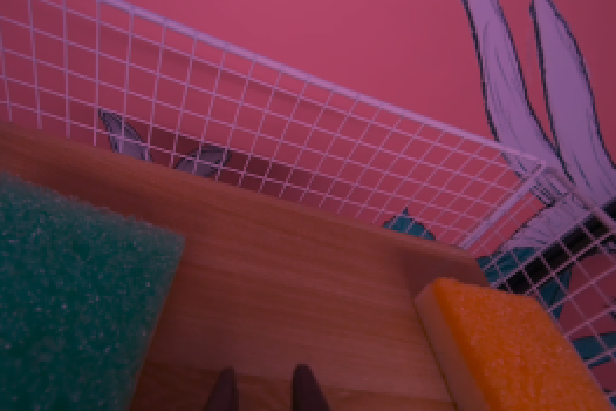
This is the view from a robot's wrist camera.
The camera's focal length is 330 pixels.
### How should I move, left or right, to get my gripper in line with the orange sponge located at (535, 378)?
right

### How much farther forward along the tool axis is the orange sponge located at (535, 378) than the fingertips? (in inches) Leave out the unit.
1.1

